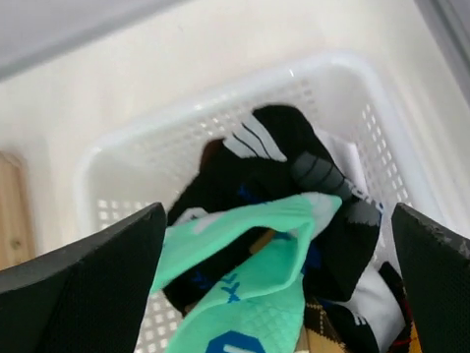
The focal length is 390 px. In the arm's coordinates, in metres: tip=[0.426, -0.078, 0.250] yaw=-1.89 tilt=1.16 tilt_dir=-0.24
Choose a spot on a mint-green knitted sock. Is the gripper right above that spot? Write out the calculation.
Mint-green knitted sock: pixel (233, 342)
Spot straight below the gripper: (311, 235)
Offset right in the image ≈ -0.054 m
Offset up in the image ≈ -0.070 m
Image right, in the arm's axes = (cos(yaw), sin(yaw)) = (cos(-1.89), sin(-1.89)) = (-0.314, -0.949)
Image up, in the arm's axes = (-sin(yaw), cos(yaw)) = (0.949, -0.314)
Move = offset right × image right + offset up × image up = -0.054 × (-0.314, -0.949) + (-0.070) × (0.949, -0.314) = (-0.049, 0.073) m
Target = tip + move = (0.426, -0.078) + (-0.049, 0.073) = (0.377, -0.005) m
Length of the move = √((-0.049)² + 0.073²) = 0.088 m
Lined up (within 0.02 m)? 0.088 ≥ 0.02, so no
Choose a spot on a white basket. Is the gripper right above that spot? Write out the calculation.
White basket: pixel (144, 162)
Spot straight below the gripper: (311, 235)
Offset right in the image ≈ -0.156 m
Offset up in the image ≈ 0.071 m
Image right, in the arm's axes = (cos(yaw), sin(yaw)) = (cos(-1.89), sin(-1.89)) = (-0.314, -0.949)
Image up, in the arm's axes = (-sin(yaw), cos(yaw)) = (0.949, -0.314)
Move = offset right × image right + offset up × image up = -0.156 × (-0.314, -0.949) + 0.071 × (0.949, -0.314) = (0.116, 0.126) m
Target = tip + move = (0.426, -0.078) + (0.116, 0.126) = (0.542, 0.048) m
Length of the move = √(0.116² + 0.126²) = 0.171 m
Lined up (within 0.02 m)? 0.171 ≥ 0.02, so no
